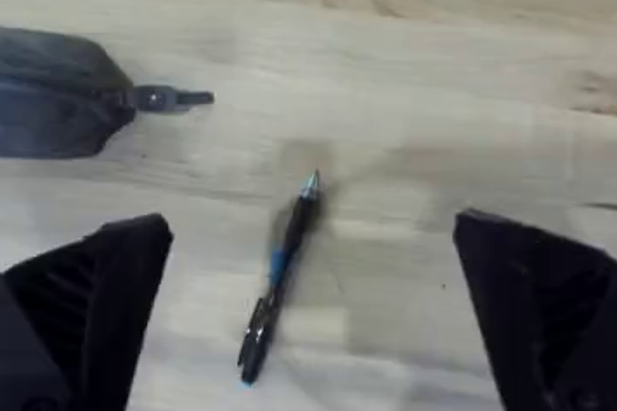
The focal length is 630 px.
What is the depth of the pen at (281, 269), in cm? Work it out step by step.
Actual size ≈ 14.3 cm
Opposite edges: (241, 378), (318, 171)
Size in the image = √((318 − 241)² + (378 − 171)²) = 221 px
Depth = focal length × actual size / size in the image = 630 × 14.3 / 221 = 40.8 cm
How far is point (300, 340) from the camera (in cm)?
41.8
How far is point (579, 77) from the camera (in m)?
0.407
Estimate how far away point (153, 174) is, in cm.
42.4
